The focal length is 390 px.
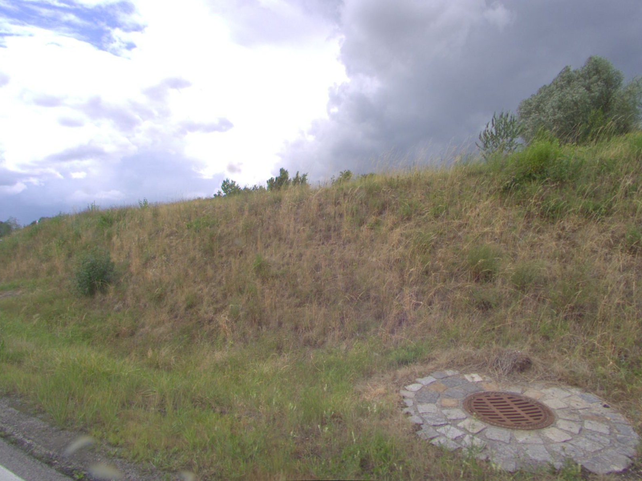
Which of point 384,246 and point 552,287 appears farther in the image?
point 384,246

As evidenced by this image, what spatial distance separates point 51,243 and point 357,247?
51.2 ft

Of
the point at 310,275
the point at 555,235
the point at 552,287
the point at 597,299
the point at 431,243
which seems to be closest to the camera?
the point at 597,299

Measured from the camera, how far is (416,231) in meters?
7.69

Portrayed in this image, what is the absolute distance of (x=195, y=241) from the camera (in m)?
11.8

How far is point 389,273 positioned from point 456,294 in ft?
5.45

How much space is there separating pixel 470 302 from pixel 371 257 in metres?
2.40

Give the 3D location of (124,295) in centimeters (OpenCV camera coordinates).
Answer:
(-503, 135, 1019)

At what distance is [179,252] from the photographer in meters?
11.3

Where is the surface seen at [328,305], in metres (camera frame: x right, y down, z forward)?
(0.14, 1.13, 7.12)

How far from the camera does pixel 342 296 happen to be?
7118 millimetres

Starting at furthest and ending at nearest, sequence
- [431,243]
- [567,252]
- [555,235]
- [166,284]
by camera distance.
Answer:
[166,284] > [431,243] > [555,235] > [567,252]

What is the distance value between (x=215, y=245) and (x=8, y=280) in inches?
355

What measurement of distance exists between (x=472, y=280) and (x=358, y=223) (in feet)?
11.1

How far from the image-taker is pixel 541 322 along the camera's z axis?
5198 mm

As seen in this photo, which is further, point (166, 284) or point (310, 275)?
point (166, 284)

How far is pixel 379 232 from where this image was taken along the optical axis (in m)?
8.42

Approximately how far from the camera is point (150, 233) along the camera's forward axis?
13.7 meters

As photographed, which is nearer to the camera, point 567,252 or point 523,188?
point 567,252

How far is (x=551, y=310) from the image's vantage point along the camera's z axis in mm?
5250

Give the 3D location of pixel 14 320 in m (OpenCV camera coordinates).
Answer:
(-7.05, 1.77, 9.21)

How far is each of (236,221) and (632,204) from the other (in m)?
9.37

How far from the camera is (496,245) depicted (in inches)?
268
